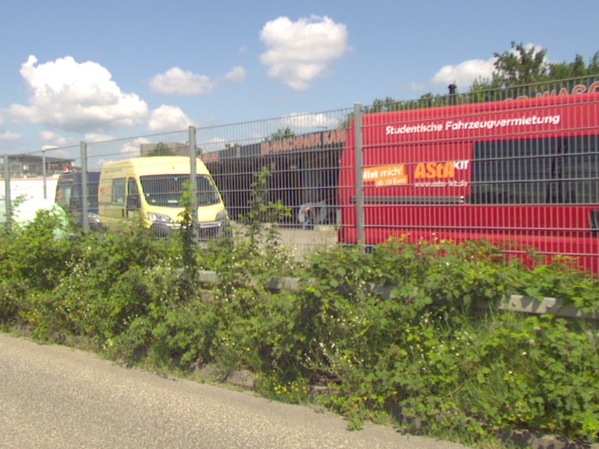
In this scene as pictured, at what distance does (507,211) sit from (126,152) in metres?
5.13

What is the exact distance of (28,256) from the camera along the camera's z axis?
25.1 ft

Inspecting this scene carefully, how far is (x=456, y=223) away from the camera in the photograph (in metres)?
7.38

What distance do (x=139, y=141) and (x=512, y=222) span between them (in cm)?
500

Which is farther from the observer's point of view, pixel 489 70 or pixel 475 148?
pixel 489 70

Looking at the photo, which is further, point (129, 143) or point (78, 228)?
point (129, 143)

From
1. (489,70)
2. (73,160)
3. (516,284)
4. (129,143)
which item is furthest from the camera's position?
(489,70)

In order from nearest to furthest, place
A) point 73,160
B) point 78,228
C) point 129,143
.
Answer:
point 78,228
point 129,143
point 73,160

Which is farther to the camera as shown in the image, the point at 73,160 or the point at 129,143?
the point at 73,160

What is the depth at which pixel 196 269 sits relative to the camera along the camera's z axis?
7.22m

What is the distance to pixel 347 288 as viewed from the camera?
5.31m

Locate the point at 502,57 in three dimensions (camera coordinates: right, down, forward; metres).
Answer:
(17.95, -14.63, 60.92)

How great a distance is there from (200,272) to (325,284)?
6.97ft

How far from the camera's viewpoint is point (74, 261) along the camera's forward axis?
751cm

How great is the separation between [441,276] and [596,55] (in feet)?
232

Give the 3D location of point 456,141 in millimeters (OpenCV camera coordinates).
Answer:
(1448, -756, 6337)

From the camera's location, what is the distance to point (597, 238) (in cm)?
669

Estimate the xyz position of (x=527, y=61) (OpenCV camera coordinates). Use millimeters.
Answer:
(20353, -14340, 61641)

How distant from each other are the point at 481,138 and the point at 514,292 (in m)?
3.00

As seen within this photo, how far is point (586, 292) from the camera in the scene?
14.7 feet

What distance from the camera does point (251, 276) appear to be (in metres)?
6.09

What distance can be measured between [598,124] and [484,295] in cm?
288

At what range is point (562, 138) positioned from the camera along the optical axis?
18.5 ft
